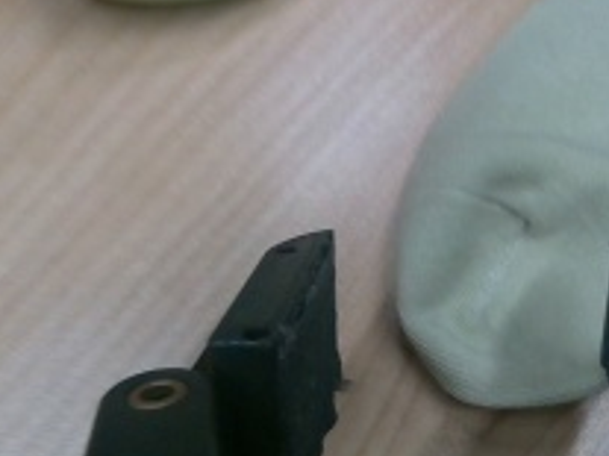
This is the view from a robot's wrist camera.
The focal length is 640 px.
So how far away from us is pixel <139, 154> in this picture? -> Looks like 138 mm.
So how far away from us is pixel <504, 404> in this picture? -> Looks like 104 mm.
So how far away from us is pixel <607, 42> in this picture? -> Looks like 137 mm.
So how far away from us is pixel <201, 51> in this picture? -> Looks like 147 mm.
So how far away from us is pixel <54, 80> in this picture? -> Looks like 148 mm.
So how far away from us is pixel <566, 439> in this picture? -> Looks like 104 mm.
